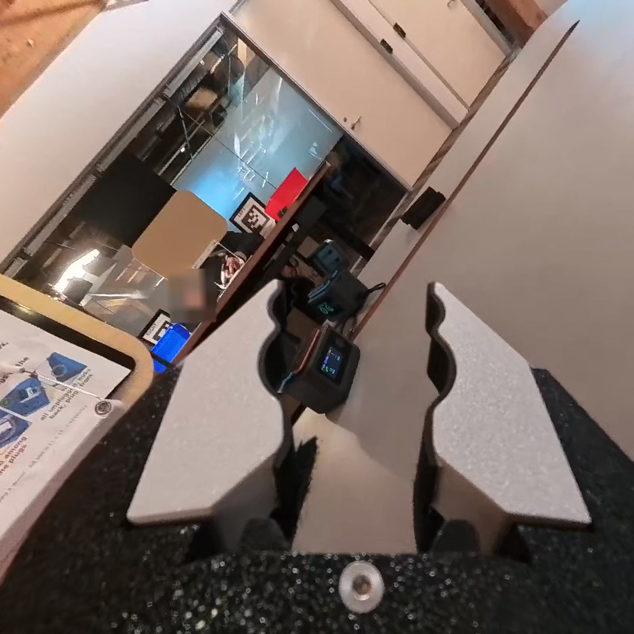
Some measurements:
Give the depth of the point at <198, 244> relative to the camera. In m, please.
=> Estimated at 1.63 m.
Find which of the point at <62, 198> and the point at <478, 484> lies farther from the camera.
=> I'd go with the point at <62, 198>.
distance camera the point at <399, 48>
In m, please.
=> About 4.02 m from the camera.
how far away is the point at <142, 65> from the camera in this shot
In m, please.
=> Approximately 3.56 m.
